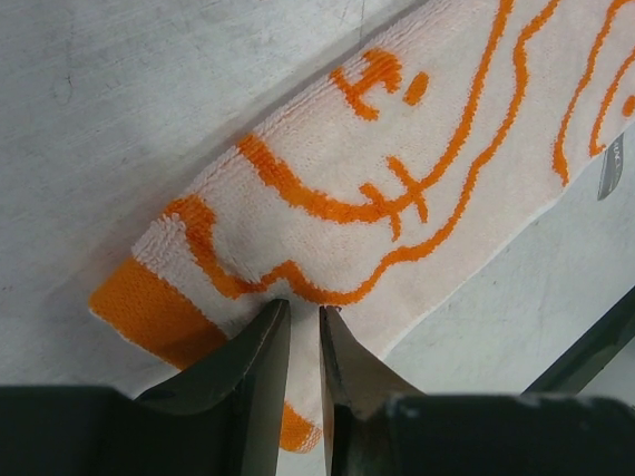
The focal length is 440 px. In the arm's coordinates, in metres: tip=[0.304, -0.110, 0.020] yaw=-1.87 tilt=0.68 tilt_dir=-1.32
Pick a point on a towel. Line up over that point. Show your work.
Towel: pixel (382, 185)
Going straight down, the gripper lands at: (300, 310)
Error right in the image: about 0.033 m
Error up in the image: about 0.038 m
Image right, in the arm's axes = (cos(yaw), sin(yaw)) = (cos(-1.87), sin(-1.87)) = (-0.295, -0.956)
Image up, in the arm's axes = (-sin(yaw), cos(yaw)) = (0.956, -0.295)
Move = error right * image right + error up * image up = 0.033 * (-0.295, -0.956) + 0.038 * (0.956, -0.295) = (0.027, -0.043) m
New position = tip + move = (0.304, -0.110) + (0.027, -0.043) = (0.331, -0.153) m
Distance to move = sqrt(0.027^2 + (-0.043)^2) = 0.051 m
Already lined up (within 0.02 m)? 0.051 >= 0.02, so no
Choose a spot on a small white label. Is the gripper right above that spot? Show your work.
Small white label: pixel (613, 163)
Going straight down, the gripper lands at: (300, 310)
Error right in the image: about 0.233 m
Error up in the image: about 0.006 m
Image right, in the arm's axes = (cos(yaw), sin(yaw)) = (cos(-1.87), sin(-1.87)) = (-0.295, -0.956)
Image up, in the arm's axes = (-sin(yaw), cos(yaw)) = (0.956, -0.295)
Move = error right * image right + error up * image up = 0.233 * (-0.295, -0.956) + 0.006 * (0.956, -0.295) = (-0.063, -0.225) m
New position = tip + move = (0.304, -0.110) + (-0.063, -0.225) = (0.241, -0.335) m
Distance to move = sqrt((-0.063)^2 + (-0.225)^2) = 0.234 m
Lined up (within 0.02 m)? 0.234 >= 0.02, so no
